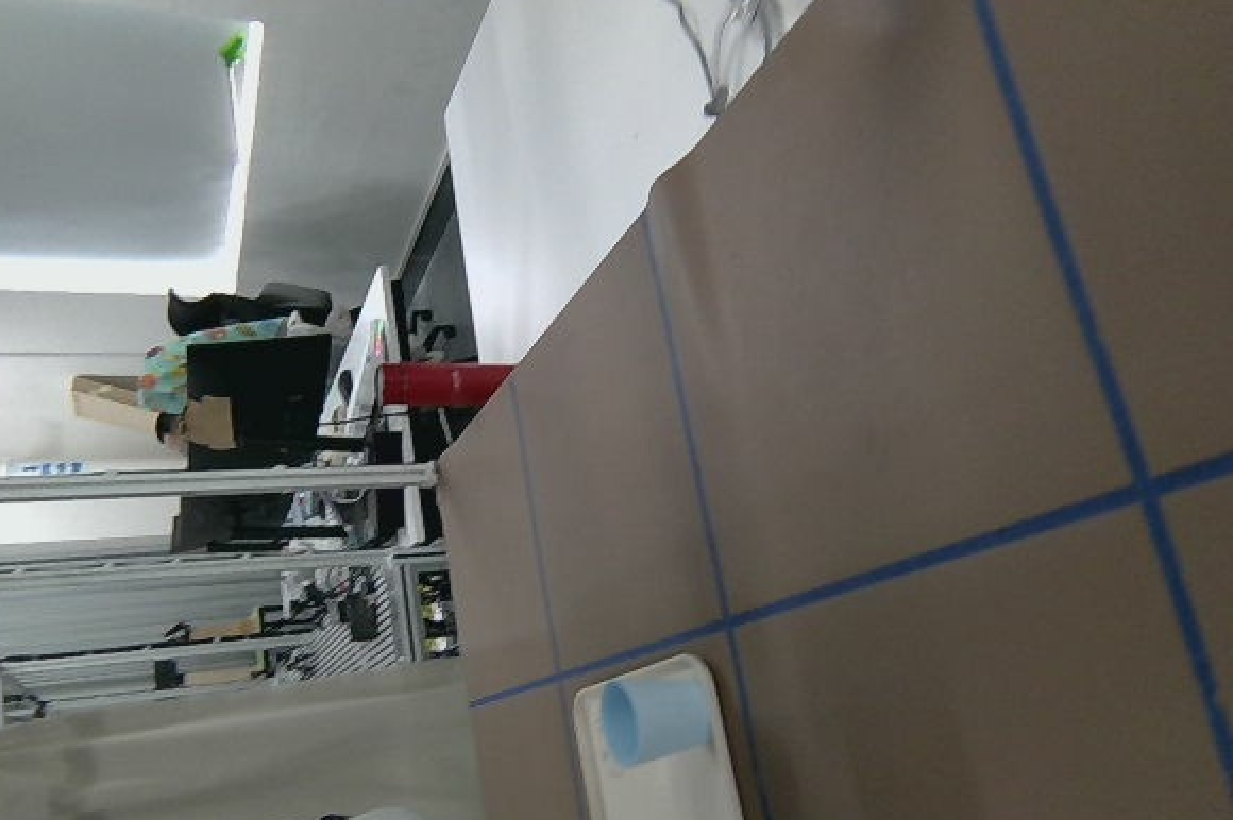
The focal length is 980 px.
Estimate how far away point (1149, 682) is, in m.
0.484
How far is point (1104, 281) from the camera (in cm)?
49.4
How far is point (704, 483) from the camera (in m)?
0.858
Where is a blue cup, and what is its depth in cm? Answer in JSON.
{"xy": [653, 719], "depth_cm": 81.9}
